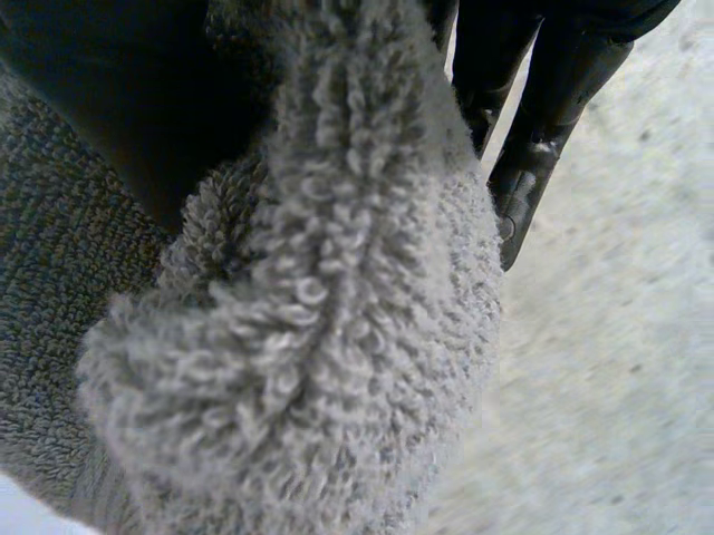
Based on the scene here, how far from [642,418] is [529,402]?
0.112 metres

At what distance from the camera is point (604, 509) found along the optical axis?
1.441 feet

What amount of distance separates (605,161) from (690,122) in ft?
0.315

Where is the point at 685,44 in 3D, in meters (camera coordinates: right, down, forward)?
(0.357, -0.237, 0.469)

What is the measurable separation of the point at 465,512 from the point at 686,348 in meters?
0.282

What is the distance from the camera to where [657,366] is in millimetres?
445

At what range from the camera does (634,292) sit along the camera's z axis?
0.454 meters

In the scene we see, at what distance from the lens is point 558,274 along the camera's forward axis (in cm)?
46.4

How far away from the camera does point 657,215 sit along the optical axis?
1.501 ft

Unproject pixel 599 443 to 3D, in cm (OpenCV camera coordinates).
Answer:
(25.2, 18.3, 44.5)

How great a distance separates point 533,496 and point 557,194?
0.317 m

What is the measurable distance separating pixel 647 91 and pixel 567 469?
40.9 centimetres

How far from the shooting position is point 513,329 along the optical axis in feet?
1.524

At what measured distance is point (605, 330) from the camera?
0.454 m

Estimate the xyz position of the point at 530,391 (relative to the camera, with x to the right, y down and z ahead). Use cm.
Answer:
(18.5, 13.4, 45.7)

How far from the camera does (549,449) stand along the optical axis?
1.477 ft

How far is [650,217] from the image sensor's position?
45.8 cm

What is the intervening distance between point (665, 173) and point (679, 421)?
0.841ft
